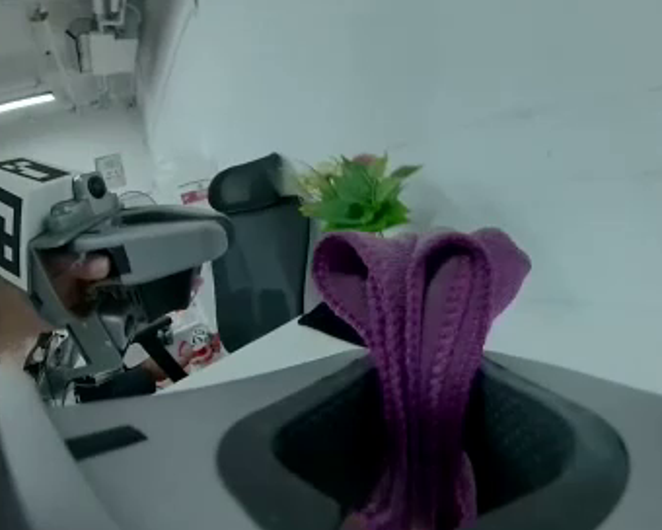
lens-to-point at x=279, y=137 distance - 91.4 centimetres
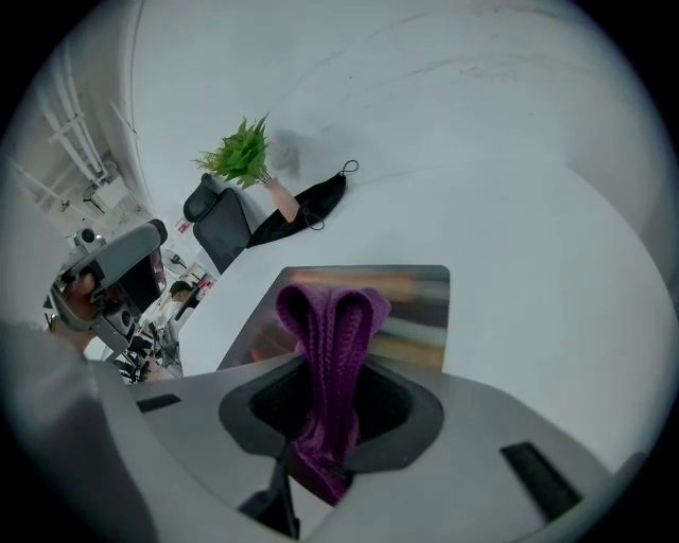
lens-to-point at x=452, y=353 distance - 9.1 centimetres
